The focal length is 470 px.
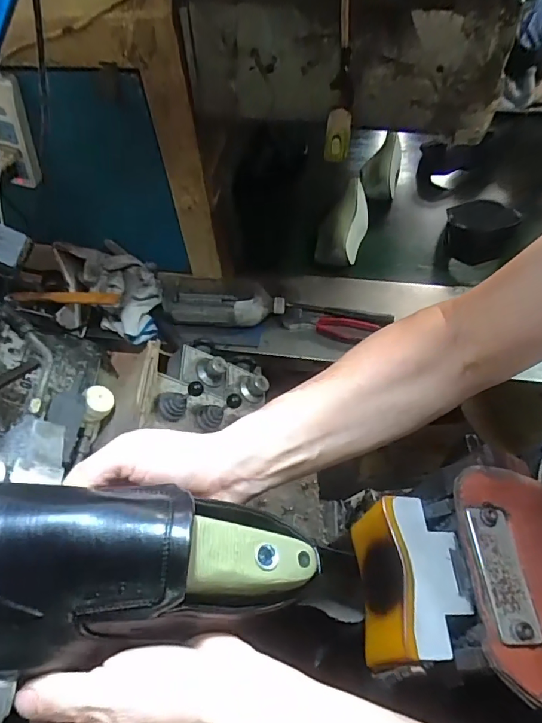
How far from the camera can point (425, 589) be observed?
0.992 ft

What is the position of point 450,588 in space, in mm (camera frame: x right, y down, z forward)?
(119, 149, 305)

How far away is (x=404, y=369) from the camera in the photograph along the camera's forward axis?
0.371 meters

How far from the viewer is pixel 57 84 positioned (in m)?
0.672

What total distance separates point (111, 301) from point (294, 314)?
34.5cm

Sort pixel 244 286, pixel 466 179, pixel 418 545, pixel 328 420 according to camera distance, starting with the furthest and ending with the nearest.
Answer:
pixel 466 179 → pixel 244 286 → pixel 328 420 → pixel 418 545

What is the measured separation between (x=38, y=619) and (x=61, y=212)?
2.571 ft

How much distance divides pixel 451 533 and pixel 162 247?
0.810m

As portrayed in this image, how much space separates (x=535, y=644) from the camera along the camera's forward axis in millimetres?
286

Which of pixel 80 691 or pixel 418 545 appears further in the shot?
pixel 418 545

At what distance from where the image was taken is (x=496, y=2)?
539mm

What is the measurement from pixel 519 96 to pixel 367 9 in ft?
3.627

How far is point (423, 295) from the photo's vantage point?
956 mm

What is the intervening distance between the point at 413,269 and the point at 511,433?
514 millimetres

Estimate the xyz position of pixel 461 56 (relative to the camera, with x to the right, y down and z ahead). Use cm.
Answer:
(23.9, -38.1, 58.4)

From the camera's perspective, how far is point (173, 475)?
0.311 m

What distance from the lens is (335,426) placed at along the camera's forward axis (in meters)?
0.358

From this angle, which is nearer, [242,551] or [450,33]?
[242,551]

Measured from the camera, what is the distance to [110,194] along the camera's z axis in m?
0.856

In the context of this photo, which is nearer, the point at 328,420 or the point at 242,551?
the point at 242,551

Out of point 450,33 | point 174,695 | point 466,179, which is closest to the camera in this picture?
point 174,695

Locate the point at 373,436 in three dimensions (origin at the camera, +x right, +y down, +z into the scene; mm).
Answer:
(82, 59, 370)

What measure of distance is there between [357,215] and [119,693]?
104.6 cm
